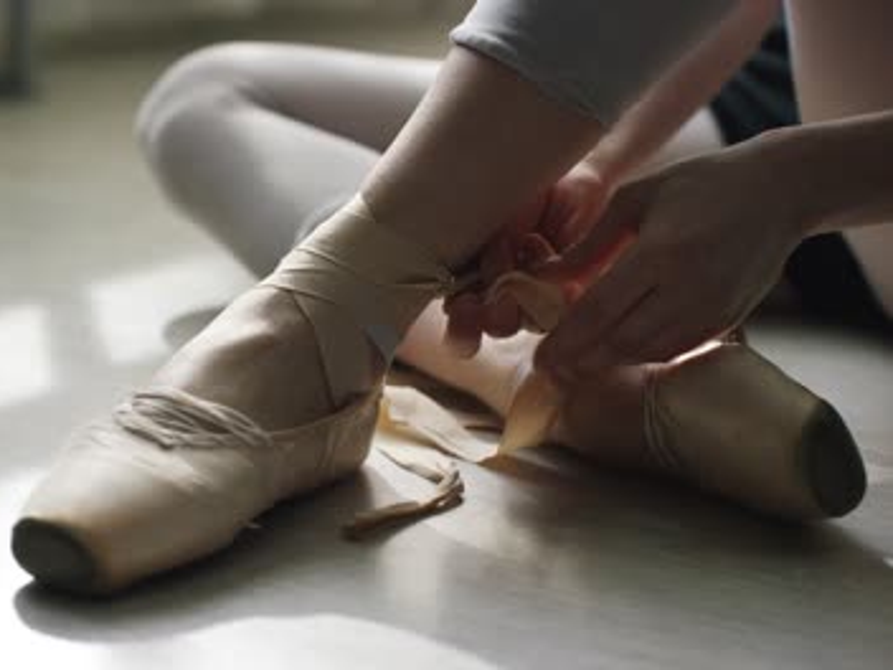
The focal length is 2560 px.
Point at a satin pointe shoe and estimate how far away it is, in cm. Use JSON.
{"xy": [214, 447], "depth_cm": 126.0}
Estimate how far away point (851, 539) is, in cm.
133.1
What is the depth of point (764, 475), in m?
1.312
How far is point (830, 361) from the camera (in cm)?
163.2
